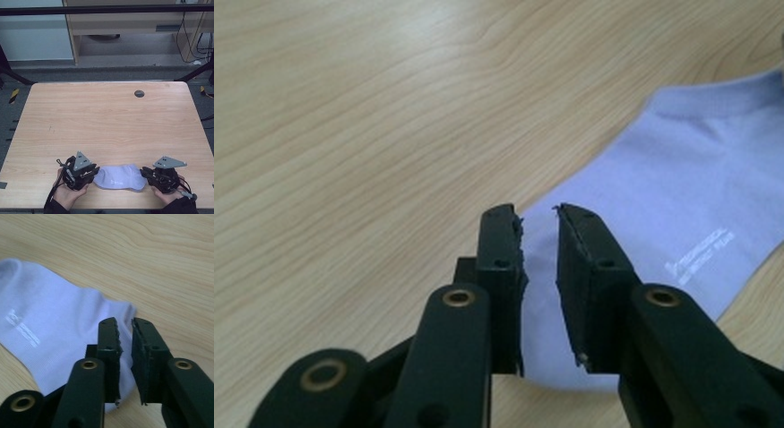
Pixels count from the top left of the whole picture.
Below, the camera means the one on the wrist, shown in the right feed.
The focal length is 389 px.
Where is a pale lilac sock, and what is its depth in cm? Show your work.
Location: (707, 192)
Edge pixels: (597, 154), (730, 302)
Apparent span = √((730 - 597)² + (302 - 154)²) = 199 px
Real span ≈ 8.6 cm
Depth = focal length · real span / apparent span = 389 · 8.6 / 199 = 16.8 cm
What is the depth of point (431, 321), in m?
0.06
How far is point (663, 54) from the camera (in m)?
0.23
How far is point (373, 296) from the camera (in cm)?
15.4
